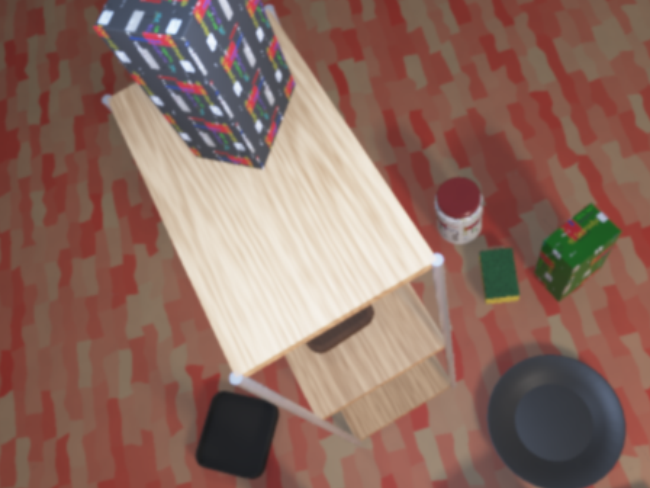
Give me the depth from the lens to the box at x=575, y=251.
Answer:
approximately 88.2cm
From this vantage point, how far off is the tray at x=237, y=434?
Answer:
approximately 104.8cm
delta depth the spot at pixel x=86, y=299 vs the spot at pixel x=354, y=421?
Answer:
approximately 21.1cm
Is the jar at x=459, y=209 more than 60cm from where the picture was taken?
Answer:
yes
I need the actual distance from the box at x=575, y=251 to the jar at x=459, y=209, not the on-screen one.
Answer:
approximately 19.6cm
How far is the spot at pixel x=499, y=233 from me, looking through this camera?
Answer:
approximately 108.7cm
